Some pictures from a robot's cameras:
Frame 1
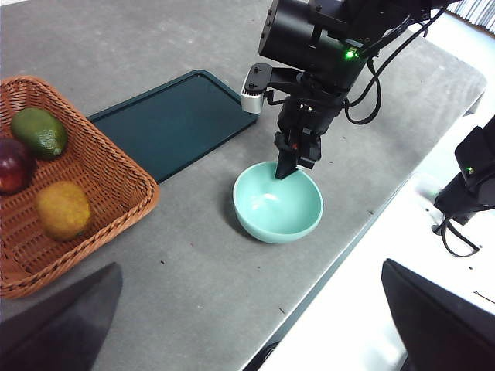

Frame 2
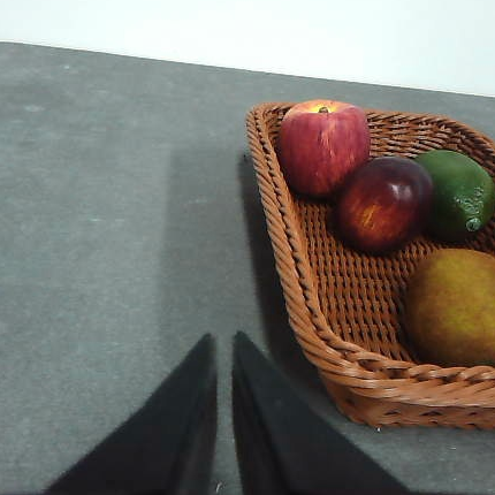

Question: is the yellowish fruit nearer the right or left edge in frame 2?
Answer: right

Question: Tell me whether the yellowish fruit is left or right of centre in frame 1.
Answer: left

